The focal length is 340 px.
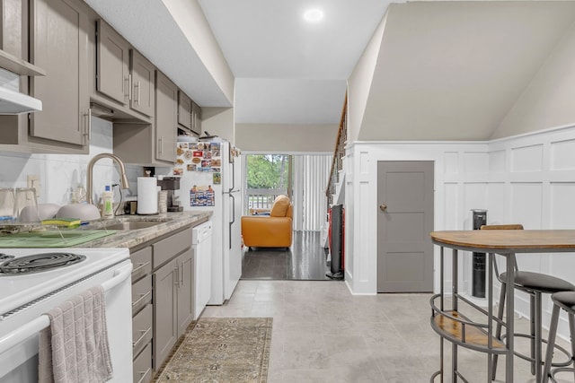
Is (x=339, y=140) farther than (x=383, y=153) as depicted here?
Yes

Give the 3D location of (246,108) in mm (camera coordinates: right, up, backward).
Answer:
(-832, 1701, -6859)

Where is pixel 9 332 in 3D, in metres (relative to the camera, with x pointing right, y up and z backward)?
(-0.65, -0.33, -0.79)

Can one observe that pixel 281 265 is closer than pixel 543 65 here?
No

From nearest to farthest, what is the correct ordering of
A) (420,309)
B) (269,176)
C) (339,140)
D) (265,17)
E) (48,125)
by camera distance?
(48,125), (265,17), (420,309), (339,140), (269,176)

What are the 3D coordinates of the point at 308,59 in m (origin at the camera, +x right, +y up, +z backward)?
(0.23, 1.42, -3.61)

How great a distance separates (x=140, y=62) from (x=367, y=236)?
2.79 metres

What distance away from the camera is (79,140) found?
1.81m

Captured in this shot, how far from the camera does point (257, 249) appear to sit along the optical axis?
241 inches

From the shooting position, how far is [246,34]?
3.08 meters

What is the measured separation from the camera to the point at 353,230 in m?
3.84

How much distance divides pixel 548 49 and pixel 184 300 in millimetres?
3625

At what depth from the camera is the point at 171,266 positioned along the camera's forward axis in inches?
89.2

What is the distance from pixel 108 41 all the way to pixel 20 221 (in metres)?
1.16

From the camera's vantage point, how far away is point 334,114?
708cm

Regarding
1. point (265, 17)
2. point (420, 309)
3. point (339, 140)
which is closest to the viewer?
point (265, 17)

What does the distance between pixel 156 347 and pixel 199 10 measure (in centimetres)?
239

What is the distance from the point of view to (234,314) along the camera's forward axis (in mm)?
3178

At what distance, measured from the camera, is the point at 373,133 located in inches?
145

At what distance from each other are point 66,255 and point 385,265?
3255 millimetres

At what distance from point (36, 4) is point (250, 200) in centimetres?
772

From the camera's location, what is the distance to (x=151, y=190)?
2.80 m
